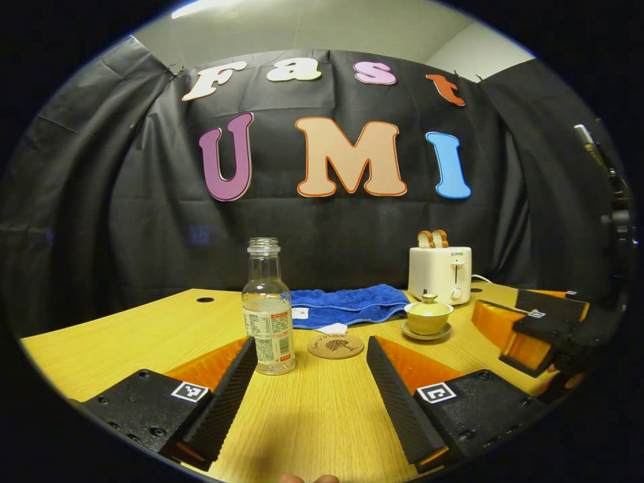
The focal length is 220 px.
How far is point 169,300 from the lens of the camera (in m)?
0.521

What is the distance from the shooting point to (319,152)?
0.659 meters

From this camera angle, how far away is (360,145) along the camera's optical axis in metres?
0.656

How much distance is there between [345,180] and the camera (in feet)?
2.176

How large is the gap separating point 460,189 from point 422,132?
28.2cm

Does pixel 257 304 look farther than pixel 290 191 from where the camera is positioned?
No

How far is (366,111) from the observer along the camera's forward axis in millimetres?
658

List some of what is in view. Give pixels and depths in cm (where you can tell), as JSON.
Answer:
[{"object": "water bottle", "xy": [267, 310]}, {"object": "coaster", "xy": [335, 346], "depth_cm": 32.0}]

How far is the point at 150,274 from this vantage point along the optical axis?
2.084ft

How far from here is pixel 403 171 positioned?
2.220 feet

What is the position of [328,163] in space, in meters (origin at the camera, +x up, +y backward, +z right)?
(0.290, -0.671, 0.024)

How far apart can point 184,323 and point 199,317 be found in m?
0.049

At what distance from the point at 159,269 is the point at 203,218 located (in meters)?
0.296

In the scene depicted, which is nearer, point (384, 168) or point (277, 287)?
point (277, 287)

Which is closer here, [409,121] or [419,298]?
[419,298]

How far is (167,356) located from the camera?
0.232 metres

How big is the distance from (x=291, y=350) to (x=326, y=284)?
1.470ft

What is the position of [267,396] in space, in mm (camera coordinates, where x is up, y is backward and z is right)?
(-206, -186, -62)
